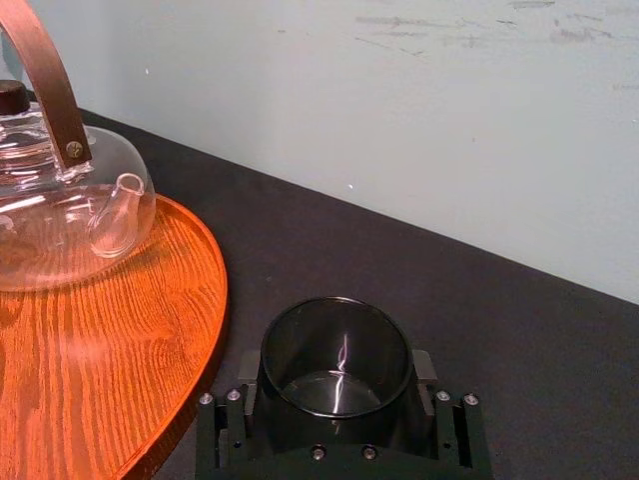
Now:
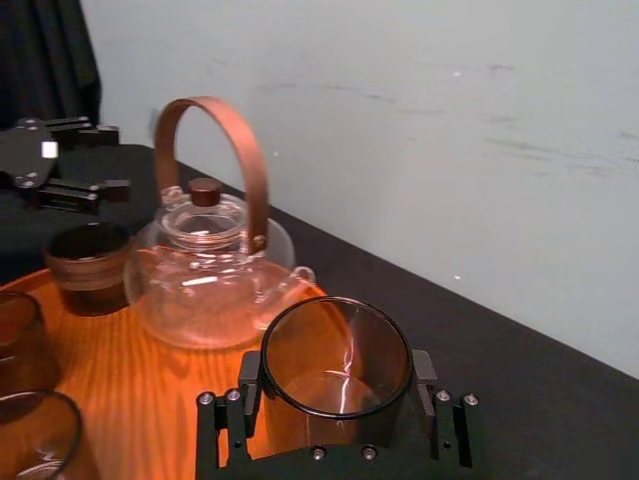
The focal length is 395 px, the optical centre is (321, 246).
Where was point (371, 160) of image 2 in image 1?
[246, 64]
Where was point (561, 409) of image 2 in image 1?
[446, 302]
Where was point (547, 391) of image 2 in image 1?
[434, 287]
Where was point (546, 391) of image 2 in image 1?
[433, 287]
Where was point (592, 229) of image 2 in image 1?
[472, 111]
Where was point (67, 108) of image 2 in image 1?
out of view
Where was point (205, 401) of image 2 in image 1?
on the gripper
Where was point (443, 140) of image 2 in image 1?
[315, 27]
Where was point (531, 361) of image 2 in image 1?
[421, 260]
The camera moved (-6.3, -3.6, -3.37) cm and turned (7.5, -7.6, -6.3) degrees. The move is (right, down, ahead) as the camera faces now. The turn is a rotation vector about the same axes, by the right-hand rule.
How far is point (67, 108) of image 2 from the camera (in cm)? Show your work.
Same point in image 1: out of view, so can't triangulate
Estimated depth ≈ 87.2 cm
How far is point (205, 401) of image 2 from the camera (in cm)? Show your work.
Same point in image 1: it moves with the camera, so can't triangulate
Estimated depth ≈ 15.0 cm
